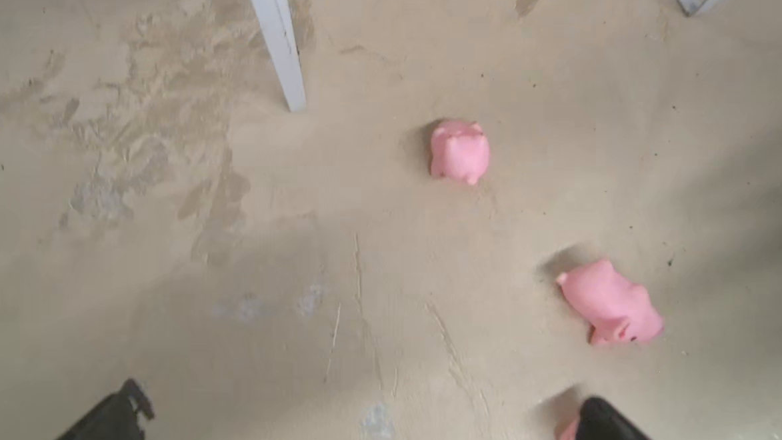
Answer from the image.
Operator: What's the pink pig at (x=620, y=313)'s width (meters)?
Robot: About 0.032 m.
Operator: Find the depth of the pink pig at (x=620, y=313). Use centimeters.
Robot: About 22.2 cm.
